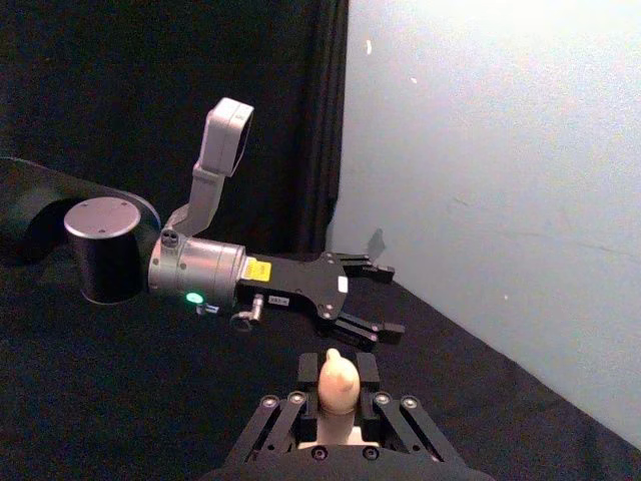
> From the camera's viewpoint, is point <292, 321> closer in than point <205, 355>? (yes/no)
no
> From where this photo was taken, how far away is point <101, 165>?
0.837 metres
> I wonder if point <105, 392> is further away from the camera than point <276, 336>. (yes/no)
no
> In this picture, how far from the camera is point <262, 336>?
0.528 metres
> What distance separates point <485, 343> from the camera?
0.566 metres
